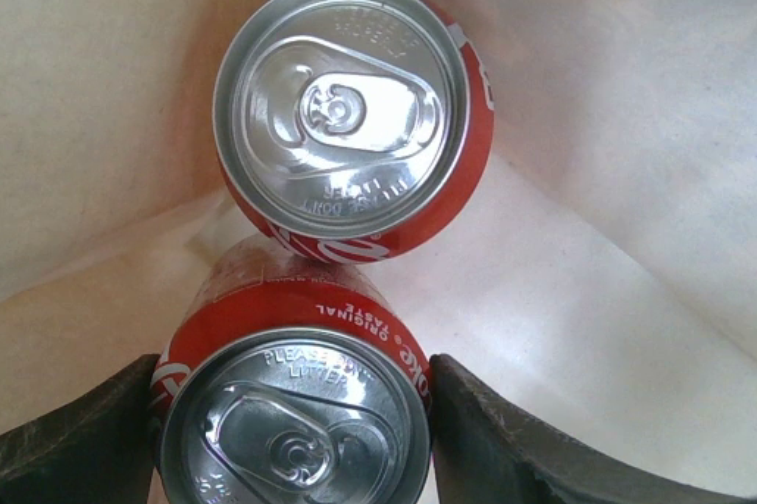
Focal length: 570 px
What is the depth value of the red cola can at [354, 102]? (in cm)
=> 11 centimeters.
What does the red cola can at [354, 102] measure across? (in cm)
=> 6 centimeters.
